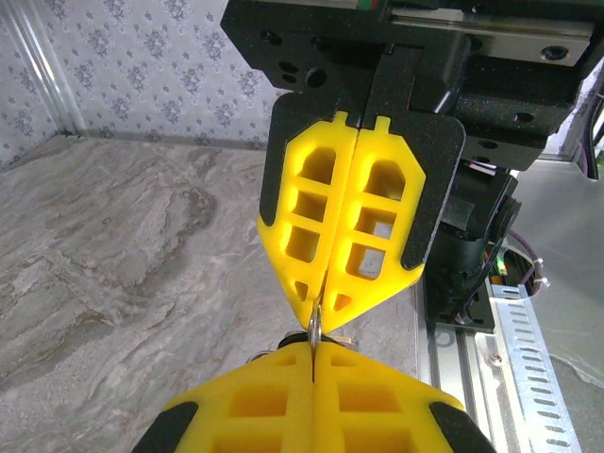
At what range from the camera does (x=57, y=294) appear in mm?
433

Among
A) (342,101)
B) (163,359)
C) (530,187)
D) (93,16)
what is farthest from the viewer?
(93,16)

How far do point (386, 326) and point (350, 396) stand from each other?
34.1cm

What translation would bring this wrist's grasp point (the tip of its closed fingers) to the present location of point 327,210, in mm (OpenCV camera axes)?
(5, -40, 11)

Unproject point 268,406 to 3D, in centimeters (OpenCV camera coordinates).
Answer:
(-0.8, 3.5, 7.3)

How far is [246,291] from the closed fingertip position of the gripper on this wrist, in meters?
0.35

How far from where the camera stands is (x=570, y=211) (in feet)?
1.77

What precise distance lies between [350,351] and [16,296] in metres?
0.50

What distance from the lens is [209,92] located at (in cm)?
72.4

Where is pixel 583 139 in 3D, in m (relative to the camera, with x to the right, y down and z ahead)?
(0.465, -0.147, 0.614)

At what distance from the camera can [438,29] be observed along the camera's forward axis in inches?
3.58

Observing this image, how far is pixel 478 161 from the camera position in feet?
0.47

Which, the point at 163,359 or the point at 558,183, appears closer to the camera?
the point at 163,359

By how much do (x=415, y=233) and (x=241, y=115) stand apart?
27.67 inches

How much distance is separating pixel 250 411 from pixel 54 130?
0.93m

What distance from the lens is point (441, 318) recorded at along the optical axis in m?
0.39

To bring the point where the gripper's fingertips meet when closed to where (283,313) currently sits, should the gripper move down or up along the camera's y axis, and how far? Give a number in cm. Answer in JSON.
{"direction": "down", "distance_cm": 6.1}

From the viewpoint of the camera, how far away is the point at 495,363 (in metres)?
0.36

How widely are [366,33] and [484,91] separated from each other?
0.04 m

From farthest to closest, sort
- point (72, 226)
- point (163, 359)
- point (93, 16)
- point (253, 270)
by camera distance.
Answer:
point (93, 16), point (72, 226), point (253, 270), point (163, 359)

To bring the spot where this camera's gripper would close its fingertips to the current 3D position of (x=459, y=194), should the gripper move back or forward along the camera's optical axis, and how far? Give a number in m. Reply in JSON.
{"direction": "forward", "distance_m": 0.264}

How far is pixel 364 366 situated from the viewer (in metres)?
0.08

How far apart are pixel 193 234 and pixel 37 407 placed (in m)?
0.25

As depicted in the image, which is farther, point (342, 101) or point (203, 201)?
point (203, 201)

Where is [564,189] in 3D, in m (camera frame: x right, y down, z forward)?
(0.412, -0.060, 0.585)

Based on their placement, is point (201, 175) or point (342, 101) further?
point (201, 175)

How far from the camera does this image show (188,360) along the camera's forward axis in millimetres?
368
